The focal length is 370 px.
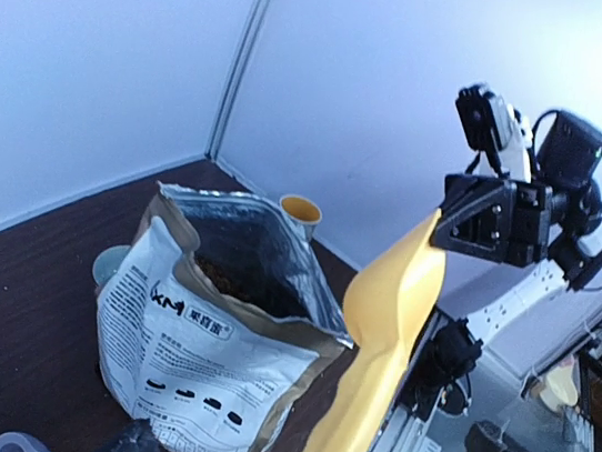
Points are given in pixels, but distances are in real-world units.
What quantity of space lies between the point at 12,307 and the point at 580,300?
1.045 meters

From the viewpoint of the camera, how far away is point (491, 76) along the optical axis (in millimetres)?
609

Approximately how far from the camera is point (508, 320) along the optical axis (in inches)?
20.95

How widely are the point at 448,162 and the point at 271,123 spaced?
0.437 meters

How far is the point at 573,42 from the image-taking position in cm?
50.0

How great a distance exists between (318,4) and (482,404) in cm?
92.3

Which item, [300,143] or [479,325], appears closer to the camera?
[479,325]

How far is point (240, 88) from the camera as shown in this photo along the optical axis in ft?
3.027

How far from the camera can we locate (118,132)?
716 millimetres

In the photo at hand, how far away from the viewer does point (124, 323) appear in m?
0.331

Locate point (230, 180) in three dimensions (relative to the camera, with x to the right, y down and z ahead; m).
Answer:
(-0.178, -0.116, 0.931)

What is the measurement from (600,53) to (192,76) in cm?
84.9

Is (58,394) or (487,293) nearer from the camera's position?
(58,394)

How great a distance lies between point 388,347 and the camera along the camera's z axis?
0.188m

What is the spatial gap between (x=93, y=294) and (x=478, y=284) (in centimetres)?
76.3

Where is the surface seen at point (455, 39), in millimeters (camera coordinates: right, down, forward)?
(294, -364, 620)

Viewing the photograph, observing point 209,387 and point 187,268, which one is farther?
point 209,387

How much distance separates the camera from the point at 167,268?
0.995 feet

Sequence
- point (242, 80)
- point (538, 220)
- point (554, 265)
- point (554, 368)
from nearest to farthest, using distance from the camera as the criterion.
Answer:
1. point (538, 220)
2. point (554, 265)
3. point (554, 368)
4. point (242, 80)

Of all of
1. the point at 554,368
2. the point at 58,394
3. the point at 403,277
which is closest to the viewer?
the point at 403,277

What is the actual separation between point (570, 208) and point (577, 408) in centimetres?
68.2

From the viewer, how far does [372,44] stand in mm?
712

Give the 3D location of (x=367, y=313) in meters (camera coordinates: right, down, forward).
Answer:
(0.037, 0.049, 0.203)
